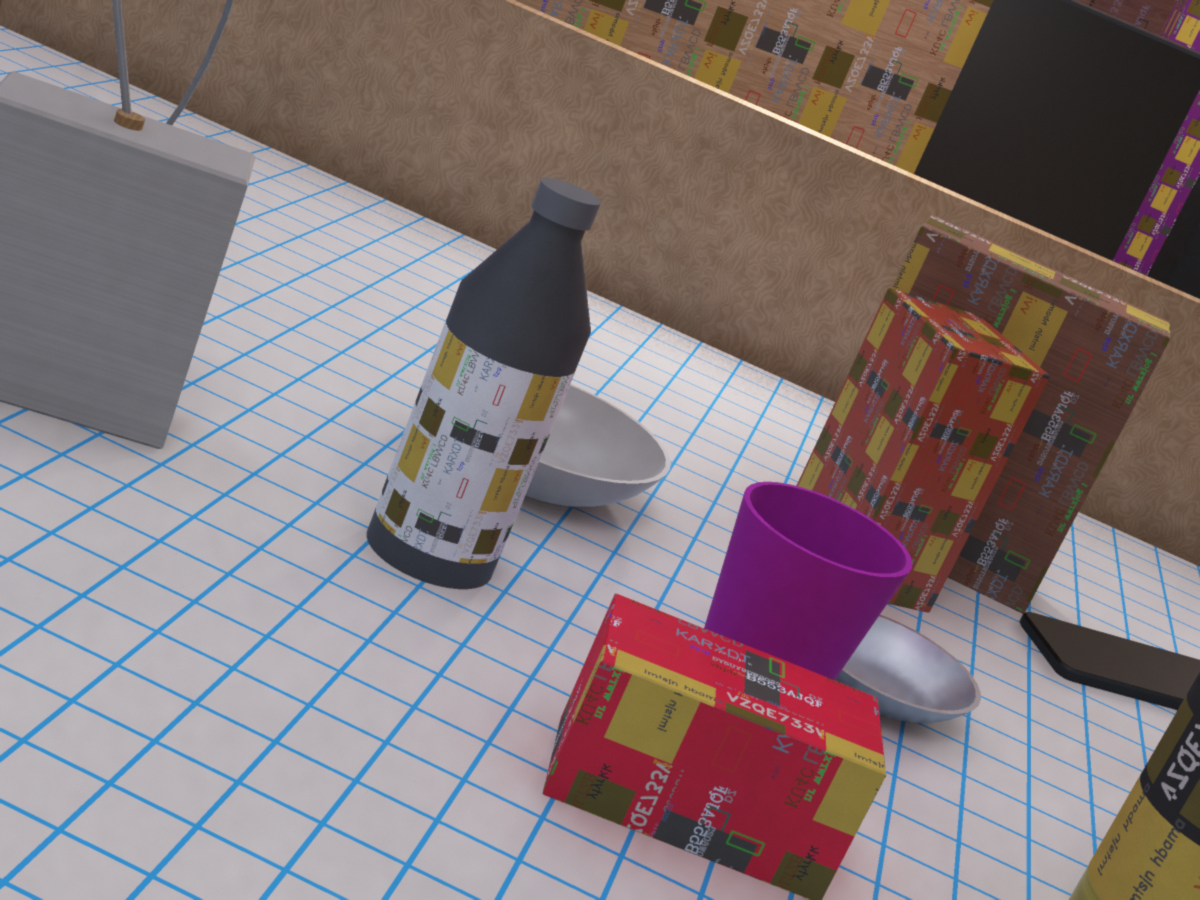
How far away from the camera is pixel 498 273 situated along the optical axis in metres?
0.833

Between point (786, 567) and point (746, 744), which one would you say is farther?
point (786, 567)

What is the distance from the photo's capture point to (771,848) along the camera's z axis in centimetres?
73.8

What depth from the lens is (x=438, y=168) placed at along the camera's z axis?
147.4 cm

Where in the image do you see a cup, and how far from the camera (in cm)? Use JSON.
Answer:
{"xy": [800, 584], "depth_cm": 82.4}

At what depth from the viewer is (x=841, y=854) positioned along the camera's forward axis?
736 mm

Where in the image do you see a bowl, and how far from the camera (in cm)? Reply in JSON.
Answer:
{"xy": [910, 675], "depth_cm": 97.8}

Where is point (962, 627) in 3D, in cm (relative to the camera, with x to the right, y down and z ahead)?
(22.0, 10.8, 108.8)

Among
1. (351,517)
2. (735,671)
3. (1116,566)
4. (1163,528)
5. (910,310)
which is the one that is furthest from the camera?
(1163,528)

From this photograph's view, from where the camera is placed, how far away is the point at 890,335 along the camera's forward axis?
1069mm

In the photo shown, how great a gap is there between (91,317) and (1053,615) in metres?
0.643

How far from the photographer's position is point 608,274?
1.466 meters

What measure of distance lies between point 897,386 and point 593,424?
0.605 feet

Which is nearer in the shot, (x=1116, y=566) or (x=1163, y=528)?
(x=1116, y=566)

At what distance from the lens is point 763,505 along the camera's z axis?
883 millimetres

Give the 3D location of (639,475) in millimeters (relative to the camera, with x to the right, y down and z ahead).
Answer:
(23, 15, 1053)

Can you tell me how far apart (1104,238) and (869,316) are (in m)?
0.816

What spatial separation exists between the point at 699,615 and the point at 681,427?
0.286 m

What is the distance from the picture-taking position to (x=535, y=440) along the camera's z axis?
0.859 meters
